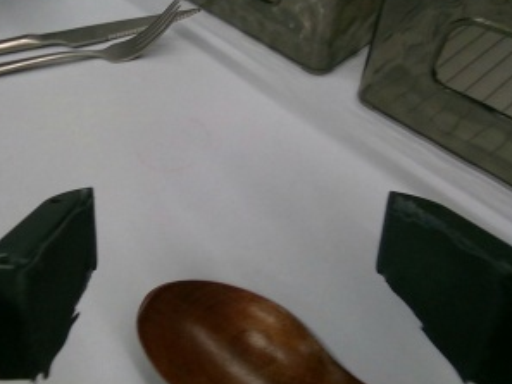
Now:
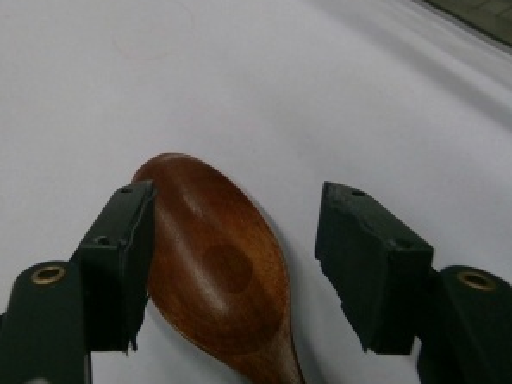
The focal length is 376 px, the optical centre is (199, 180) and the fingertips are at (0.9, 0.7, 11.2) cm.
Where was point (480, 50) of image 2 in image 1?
[457, 170]
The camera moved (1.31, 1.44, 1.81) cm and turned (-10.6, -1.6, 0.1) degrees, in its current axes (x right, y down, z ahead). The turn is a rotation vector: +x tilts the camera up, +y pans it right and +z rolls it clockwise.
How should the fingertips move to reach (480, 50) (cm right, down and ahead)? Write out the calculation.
In image 1: (457, 170)
Lens distortion: small
With the camera's turn undone = (457, 170) rotated by (10.6, 1.6, -0.1) degrees = (479, 98)
Shift in y = 98 − 50 = 48 px
Pixels from centre = 98 − 180 = -82 px
Depth = (focal length × move down − pixels from centre × move ahead) / shift = (376 × 1.44 − (-82) × 1.81) / 48 = (541.44 − (-148.42)) / 48 = 689.86 / 48 = 14.4 cm
Right of the camera = (x − centre x) × depth / focal length = (480 − 199) × 14.4 / 376 = 10.8 cm
Down from the camera = (y − centre y) × depth / focal length = (50 − 180) × 14.4 / 376 = -5.0 cm
From the fingertips = (right, down, depth) − fingertips = (10.8, -5.0, 14.4) − (0.9, 0.7, 11.2) = (9.9, -5.7, 3.2) cm
Between the fingers? no
